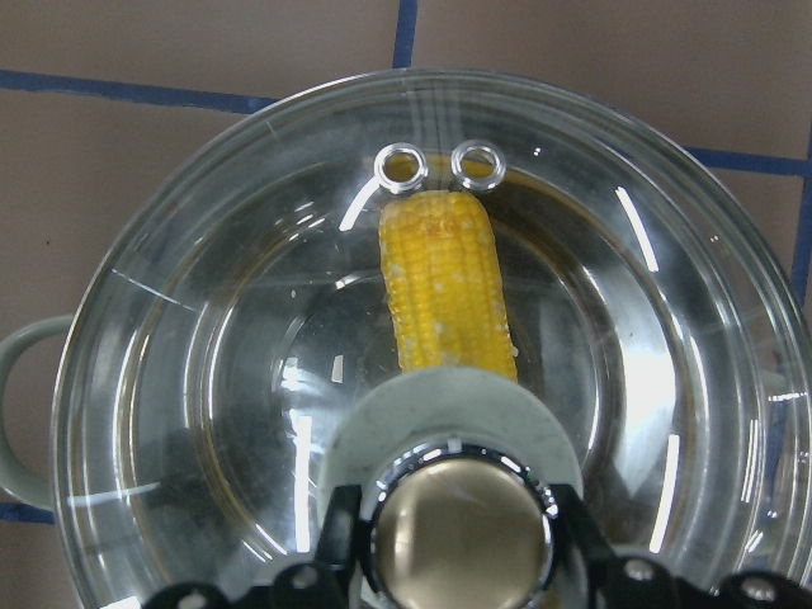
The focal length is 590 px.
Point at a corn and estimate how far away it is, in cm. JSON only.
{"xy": [438, 248], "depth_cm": 23.2}
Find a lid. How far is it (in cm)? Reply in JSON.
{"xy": [232, 335], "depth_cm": 23.8}
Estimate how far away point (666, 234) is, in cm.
19.2
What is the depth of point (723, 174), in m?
0.332
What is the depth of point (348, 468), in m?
0.146
